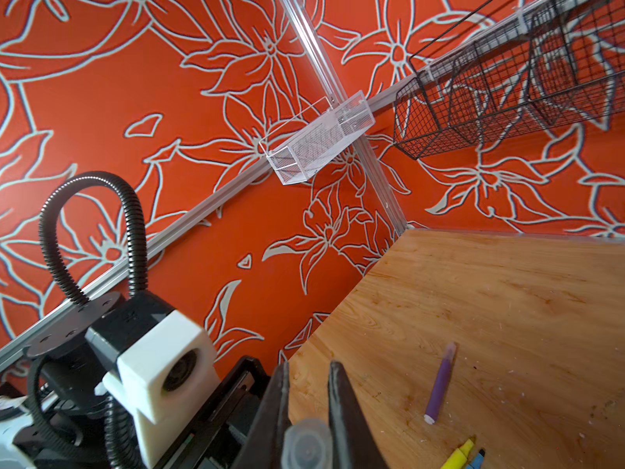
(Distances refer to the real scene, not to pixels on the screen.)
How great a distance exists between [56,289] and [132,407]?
583 millimetres

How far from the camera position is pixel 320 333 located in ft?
2.340

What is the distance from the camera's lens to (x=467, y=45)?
1.471ft

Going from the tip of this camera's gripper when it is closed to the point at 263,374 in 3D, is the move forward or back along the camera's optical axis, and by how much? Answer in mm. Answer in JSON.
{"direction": "forward", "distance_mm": 99}

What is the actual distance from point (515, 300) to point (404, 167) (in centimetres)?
42.7

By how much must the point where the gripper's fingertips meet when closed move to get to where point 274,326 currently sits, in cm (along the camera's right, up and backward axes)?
(-10.4, -19.0, -64.1)

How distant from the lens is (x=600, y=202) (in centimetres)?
48.0

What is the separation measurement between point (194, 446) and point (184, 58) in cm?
70.4

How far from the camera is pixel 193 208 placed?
61.9 cm

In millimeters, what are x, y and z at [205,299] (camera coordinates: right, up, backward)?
(-265, -149, -646)

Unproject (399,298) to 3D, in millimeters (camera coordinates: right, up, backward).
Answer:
(212, -147, -654)

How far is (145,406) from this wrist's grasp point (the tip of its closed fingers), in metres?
0.070

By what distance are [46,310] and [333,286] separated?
2.181ft

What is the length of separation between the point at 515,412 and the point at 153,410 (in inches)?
18.01

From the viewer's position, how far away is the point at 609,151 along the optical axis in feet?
1.418

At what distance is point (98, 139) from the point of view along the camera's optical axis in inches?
20.85

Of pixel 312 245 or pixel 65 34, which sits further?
pixel 312 245

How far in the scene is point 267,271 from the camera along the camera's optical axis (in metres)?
0.718

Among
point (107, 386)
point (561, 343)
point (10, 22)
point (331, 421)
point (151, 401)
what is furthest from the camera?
point (10, 22)

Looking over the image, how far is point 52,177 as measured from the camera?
1.641ft

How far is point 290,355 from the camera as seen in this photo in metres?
0.762

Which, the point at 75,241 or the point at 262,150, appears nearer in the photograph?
the point at 75,241

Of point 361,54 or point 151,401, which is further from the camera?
point 361,54

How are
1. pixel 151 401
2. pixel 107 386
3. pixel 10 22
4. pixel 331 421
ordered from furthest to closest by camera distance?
pixel 10 22 > pixel 107 386 > pixel 151 401 > pixel 331 421

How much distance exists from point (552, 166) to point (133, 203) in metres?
0.673

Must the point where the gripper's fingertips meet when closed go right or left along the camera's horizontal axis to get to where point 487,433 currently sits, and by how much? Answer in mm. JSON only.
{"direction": "right", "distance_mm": 240}

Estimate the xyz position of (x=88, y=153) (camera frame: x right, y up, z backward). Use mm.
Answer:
(-457, 156, -523)
